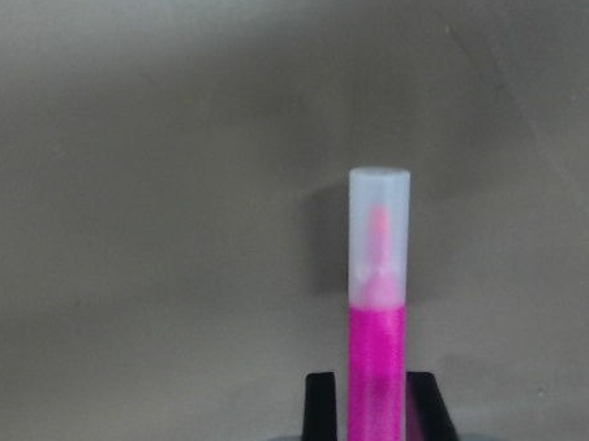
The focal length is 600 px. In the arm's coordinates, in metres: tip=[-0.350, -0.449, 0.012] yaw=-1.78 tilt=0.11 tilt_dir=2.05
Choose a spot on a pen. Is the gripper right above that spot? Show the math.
Pen: pixel (378, 321)
Going straight down, the gripper lands at: (369, 400)
Offset right in the picture ≈ 0.002 m
Offset up in the picture ≈ 0.023 m
Picture right, in the arm's axes = (cos(yaw), sin(yaw)) = (cos(-1.78), sin(-1.78)) = (-0.208, -0.978)
Picture up, in the arm's axes = (-sin(yaw), cos(yaw)) = (0.978, -0.208)
Move = offset right × picture right + offset up × picture up = 0.002 × (-0.208, -0.978) + 0.023 × (0.978, -0.208) = (0.022, -0.007) m
Goal = tip + move = (-0.350, -0.449) + (0.022, -0.007) = (-0.328, -0.456) m
Length of the move = √(0.022² + (-0.007)²) = 0.023 m
Lined up (within 0.02 m)? 0.023 ≥ 0.02, so no
